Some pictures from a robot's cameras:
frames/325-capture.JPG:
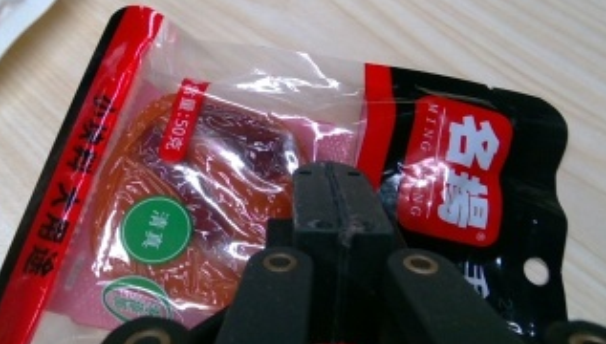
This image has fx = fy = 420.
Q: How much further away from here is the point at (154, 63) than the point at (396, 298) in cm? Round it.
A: 6
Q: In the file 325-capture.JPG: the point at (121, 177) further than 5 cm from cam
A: yes
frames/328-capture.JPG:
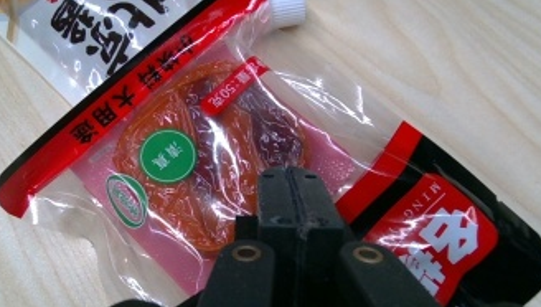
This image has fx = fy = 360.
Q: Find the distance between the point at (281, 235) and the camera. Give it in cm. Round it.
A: 7
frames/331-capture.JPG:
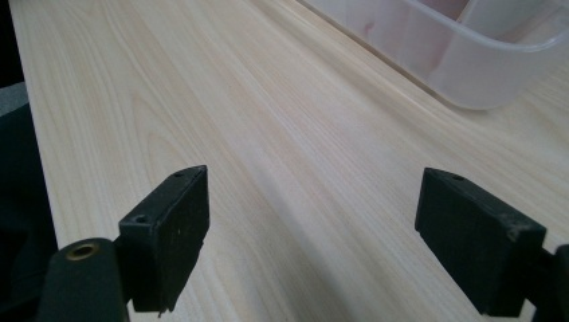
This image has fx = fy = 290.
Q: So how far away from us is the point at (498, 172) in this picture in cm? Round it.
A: 14
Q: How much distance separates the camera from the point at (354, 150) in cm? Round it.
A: 16
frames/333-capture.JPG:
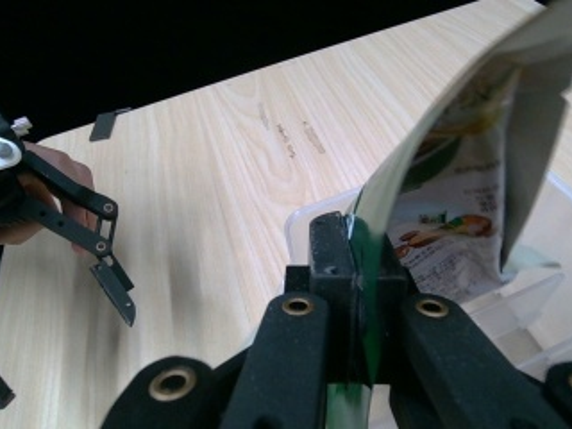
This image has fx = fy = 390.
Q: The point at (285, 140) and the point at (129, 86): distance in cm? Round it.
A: 38
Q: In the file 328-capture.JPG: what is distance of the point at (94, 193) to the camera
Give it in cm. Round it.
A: 12
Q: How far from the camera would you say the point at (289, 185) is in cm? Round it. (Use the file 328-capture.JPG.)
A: 9
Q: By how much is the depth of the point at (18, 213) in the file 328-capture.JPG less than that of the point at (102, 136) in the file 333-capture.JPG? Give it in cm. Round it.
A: 30
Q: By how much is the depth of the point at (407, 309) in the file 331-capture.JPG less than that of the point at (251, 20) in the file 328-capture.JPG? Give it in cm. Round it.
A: 2
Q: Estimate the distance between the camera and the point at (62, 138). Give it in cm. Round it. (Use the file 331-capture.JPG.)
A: 20
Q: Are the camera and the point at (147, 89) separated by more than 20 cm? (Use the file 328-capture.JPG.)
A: no
